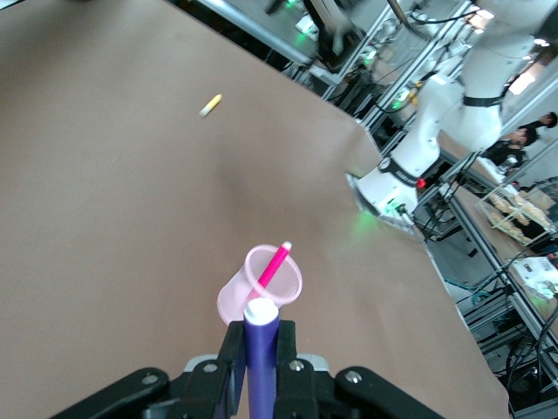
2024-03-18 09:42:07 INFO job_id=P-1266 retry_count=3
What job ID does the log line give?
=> P-1266
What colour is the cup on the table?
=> Pale pink
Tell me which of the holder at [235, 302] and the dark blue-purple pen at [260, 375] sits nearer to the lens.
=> The nearer one is the dark blue-purple pen.
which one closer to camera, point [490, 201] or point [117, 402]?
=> It's point [117, 402].
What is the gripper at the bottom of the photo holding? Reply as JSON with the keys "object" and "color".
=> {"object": "marker", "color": "purple"}
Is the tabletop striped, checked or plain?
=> Plain
